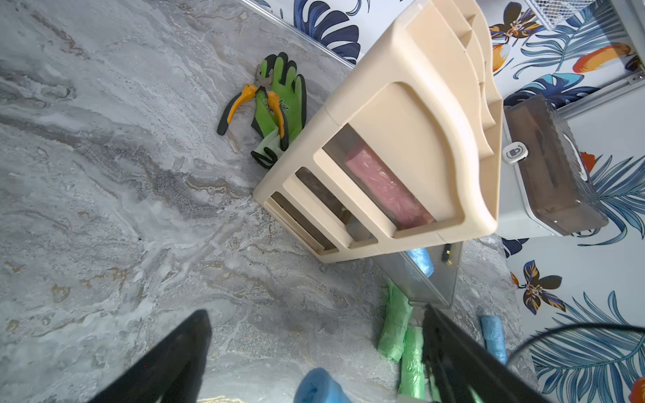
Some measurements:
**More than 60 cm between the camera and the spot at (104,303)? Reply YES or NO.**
NO

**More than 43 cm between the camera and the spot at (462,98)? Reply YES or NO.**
NO

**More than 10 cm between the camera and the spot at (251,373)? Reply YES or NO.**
YES

